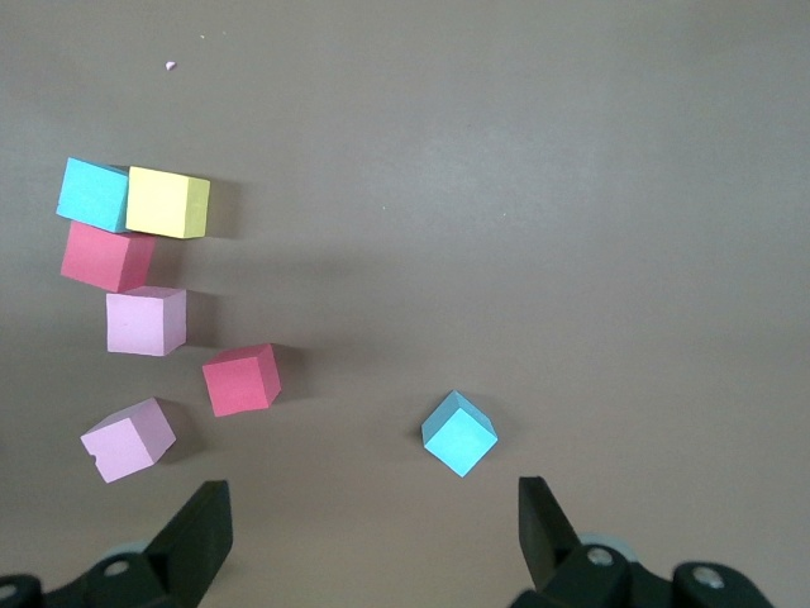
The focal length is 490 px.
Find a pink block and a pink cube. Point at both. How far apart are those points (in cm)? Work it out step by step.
Pink block: at (243, 380), depth ~ 52.3 cm
Pink cube: at (144, 316), depth ~ 51.0 cm
Gap across the image ~ 12.1 cm
Depth gap = 52.3 - 51.0 = 1.3 cm
Total distance = sqrt(gap across the image**2 + depth gap**2) = sqrt(12.1**2 + 1.3**2) = 12.2 cm
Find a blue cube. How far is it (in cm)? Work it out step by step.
Pixel: (457, 433)
Edges: (433, 411), (483, 456)
Apparent size = sqrt((483 - 433)**2 + (456 - 411)**2) = 67 px
Physical size ~ 7.6 cm
Distance = focal length * physical size / apparent size = 490 * 7.6 / 67 = 55.6 cm
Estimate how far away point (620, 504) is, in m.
0.62
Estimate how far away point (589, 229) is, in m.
0.56
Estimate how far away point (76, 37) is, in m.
0.51
